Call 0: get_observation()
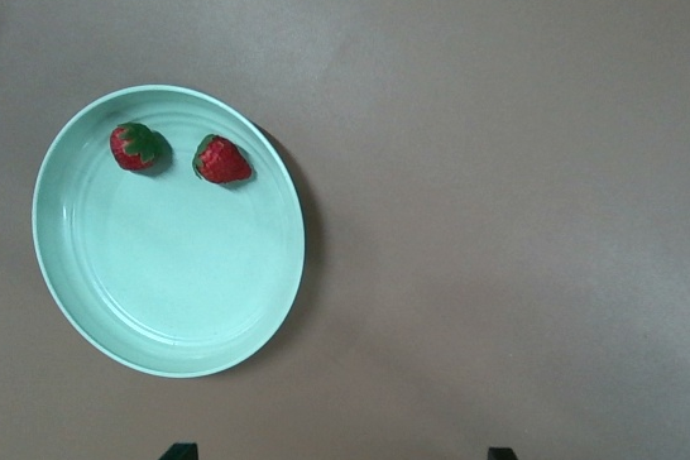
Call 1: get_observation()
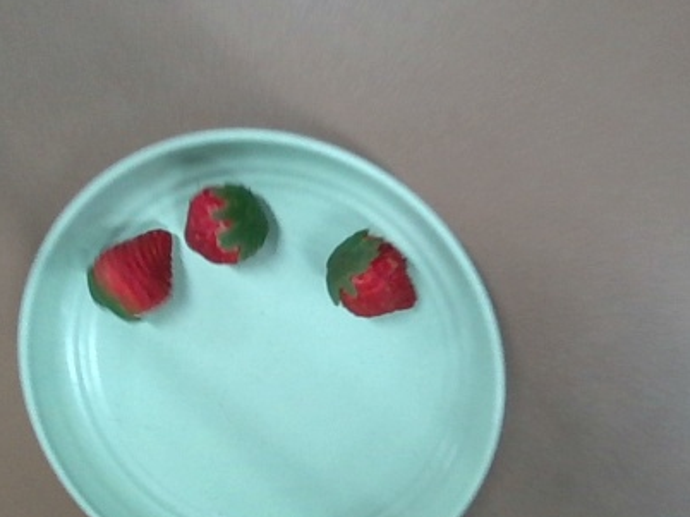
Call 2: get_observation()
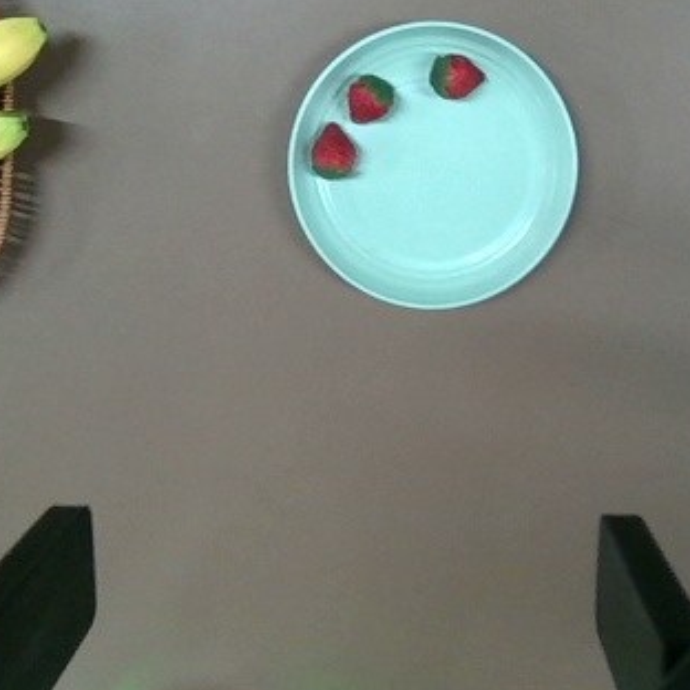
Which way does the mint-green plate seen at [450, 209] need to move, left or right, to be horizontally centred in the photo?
Left
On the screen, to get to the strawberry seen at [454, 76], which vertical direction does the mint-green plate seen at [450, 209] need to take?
Up
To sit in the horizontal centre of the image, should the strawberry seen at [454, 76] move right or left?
Left
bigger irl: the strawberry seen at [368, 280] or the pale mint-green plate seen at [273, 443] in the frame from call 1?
The pale mint-green plate
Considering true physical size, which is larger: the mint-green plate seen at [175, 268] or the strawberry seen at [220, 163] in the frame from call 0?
The mint-green plate
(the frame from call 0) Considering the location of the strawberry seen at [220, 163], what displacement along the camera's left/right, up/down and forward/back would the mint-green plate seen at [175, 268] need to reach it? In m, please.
0.047m right / 0.066m up / 0.044m back
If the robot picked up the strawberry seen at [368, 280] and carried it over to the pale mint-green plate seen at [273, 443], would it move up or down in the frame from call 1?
Down
